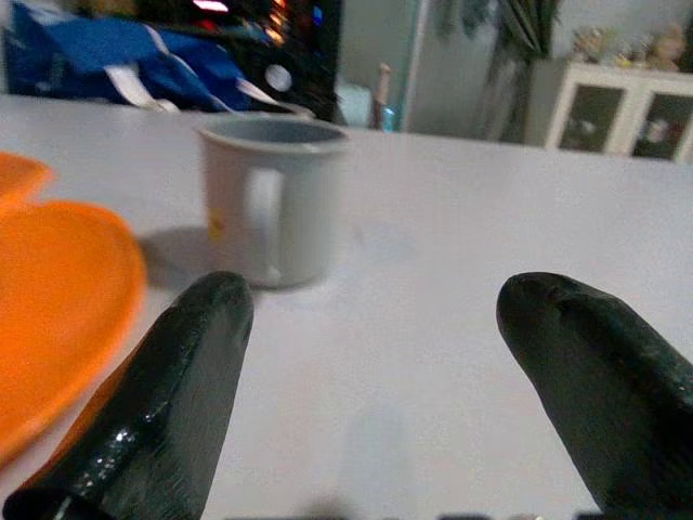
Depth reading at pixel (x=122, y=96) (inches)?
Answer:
Approximately 28.9 in.
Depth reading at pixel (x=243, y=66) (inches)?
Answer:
Approximately 36.9 in.
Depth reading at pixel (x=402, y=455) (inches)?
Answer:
Approximately 6.2 in.
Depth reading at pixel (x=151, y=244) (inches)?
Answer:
Approximately 11.0 in.
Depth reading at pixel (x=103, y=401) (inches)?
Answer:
Approximately 2.3 in.
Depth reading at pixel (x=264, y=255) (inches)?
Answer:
Approximately 8.9 in.
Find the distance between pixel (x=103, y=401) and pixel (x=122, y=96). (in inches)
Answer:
Approximately 31.9 in.
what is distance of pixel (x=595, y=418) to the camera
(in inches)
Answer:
Approximately 2.8 in.
